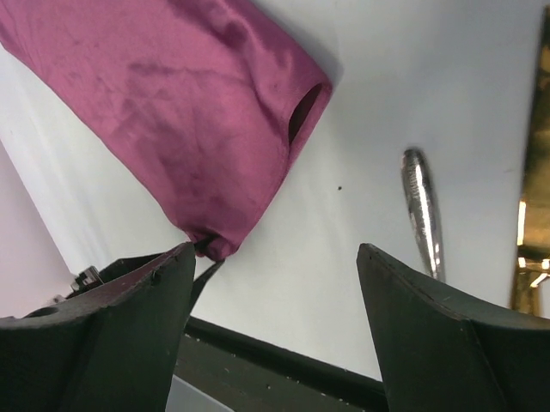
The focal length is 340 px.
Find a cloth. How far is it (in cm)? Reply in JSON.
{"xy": [199, 93], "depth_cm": 28.9}
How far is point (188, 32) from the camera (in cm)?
26.6
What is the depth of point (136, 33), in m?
0.310
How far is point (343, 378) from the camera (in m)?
0.327
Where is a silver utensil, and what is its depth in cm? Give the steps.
Pixel: (423, 210)
Edges: (410, 218), (438, 212)
Size in pixels = √((438 − 410)² + (218 − 212)²) = 29 px
Physical size ≈ 1.7 cm
Distance = focal length × physical size ÷ size in pixels = 340 × 1.7 ÷ 29 = 19.9 cm
